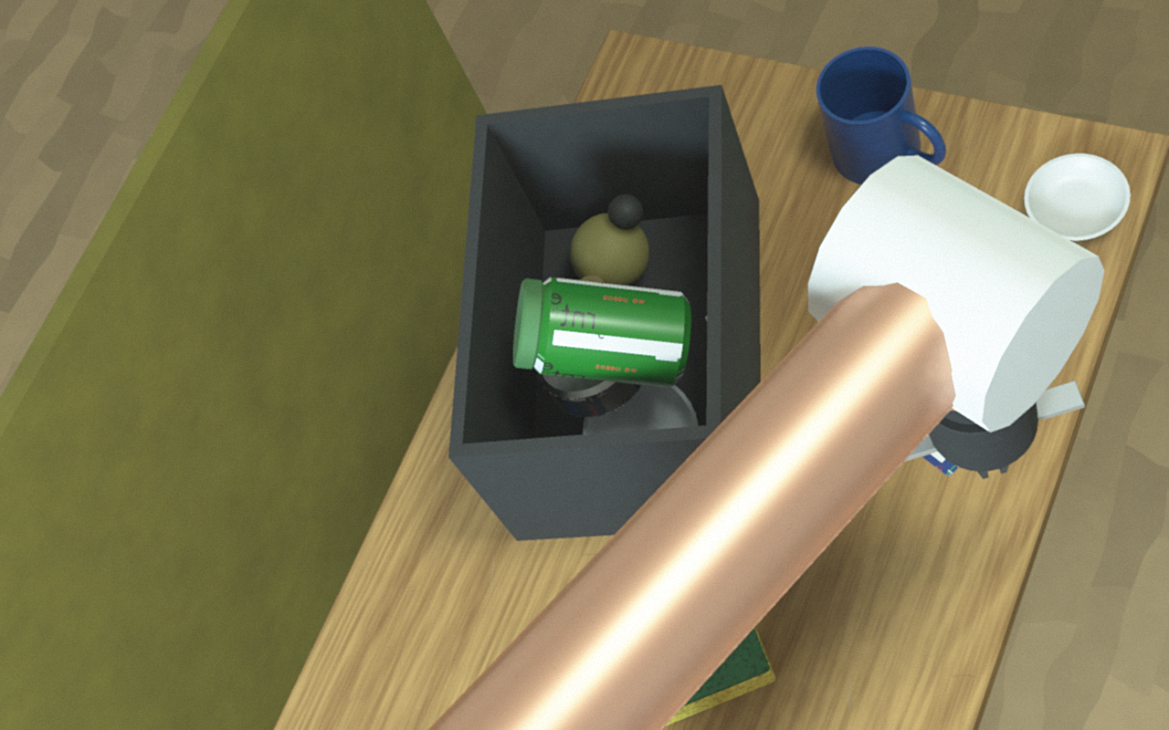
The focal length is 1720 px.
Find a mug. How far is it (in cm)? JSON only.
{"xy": [867, 97], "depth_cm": 146.1}
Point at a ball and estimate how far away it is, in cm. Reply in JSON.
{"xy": [609, 252], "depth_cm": 141.3}
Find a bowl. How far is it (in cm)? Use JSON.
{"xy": [1078, 196], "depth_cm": 139.2}
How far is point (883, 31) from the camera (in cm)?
259.3
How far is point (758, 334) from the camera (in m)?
1.41
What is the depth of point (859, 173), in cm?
143.9
